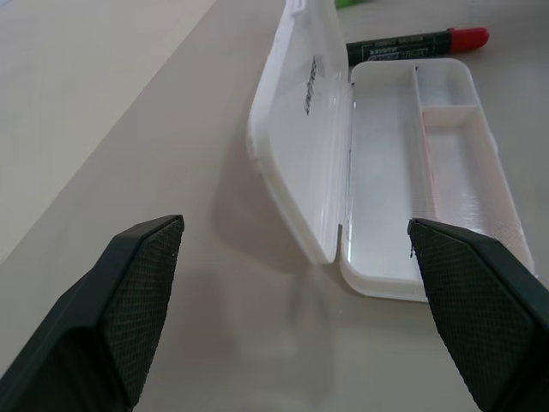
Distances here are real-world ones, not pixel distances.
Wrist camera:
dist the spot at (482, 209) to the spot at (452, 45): 160 millimeters
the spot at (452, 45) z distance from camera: 264 millimeters
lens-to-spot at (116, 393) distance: 63 millimeters
